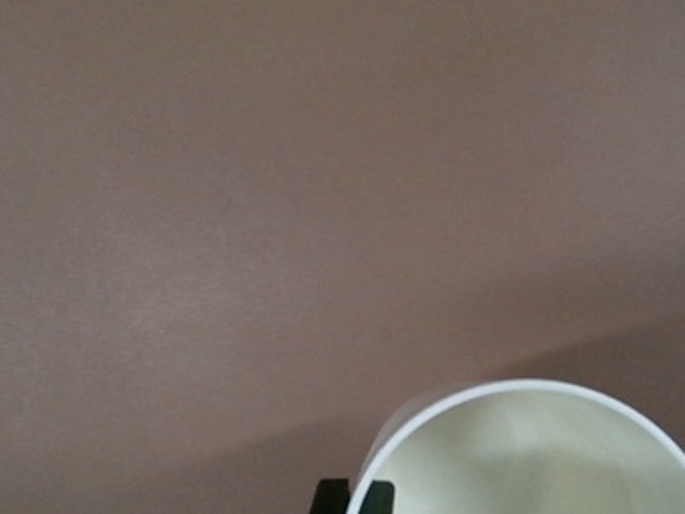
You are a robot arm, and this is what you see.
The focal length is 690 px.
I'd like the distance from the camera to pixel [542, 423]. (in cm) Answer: Approximately 21.1 cm
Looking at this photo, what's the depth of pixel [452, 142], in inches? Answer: Approximately 11.4 in
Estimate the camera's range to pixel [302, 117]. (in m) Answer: Approximately 0.296 m
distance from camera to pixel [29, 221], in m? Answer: Approximately 0.305 m
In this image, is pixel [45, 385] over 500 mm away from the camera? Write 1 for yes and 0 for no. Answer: 0
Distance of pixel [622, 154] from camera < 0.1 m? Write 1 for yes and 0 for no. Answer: 0
